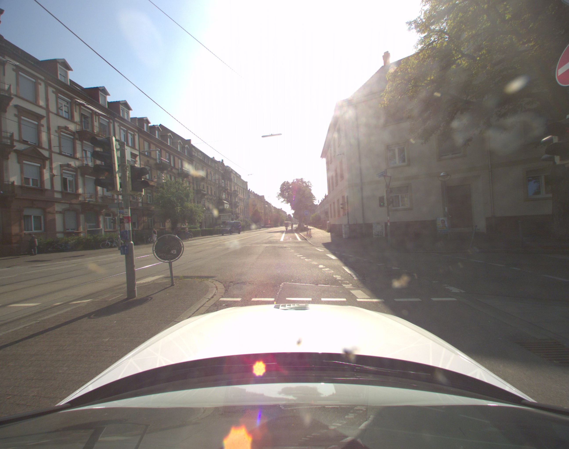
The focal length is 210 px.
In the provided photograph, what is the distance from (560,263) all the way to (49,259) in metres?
24.9

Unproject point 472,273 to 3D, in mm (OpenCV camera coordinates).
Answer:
(4653, 1258, 5379)

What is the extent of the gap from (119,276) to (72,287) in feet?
4.03

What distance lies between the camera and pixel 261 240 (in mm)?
20379

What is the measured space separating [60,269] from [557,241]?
67.9ft

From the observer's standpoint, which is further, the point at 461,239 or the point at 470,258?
the point at 461,239

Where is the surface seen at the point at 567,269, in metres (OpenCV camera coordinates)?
(6.75, 1.11, 5.15)

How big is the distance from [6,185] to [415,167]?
3016cm

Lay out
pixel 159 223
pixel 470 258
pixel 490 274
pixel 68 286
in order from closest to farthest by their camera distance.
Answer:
pixel 490 274, pixel 68 286, pixel 470 258, pixel 159 223

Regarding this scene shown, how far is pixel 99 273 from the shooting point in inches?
305

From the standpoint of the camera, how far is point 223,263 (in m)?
8.31

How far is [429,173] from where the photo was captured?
14047 millimetres

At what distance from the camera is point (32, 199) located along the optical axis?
17639 millimetres

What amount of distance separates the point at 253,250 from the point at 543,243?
42.0 feet

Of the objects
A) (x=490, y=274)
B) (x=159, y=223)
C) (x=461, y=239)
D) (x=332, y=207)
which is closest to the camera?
(x=490, y=274)

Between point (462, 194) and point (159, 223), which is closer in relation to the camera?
point (462, 194)

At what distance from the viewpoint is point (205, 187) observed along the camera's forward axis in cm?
5082

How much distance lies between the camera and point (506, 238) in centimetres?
1027

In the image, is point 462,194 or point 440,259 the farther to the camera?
point 462,194

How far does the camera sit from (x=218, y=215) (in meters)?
57.1

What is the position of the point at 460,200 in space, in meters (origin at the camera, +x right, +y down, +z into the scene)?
(11.19, -1.44, 13.88)

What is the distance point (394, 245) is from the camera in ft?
38.4

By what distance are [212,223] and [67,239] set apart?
3421 centimetres
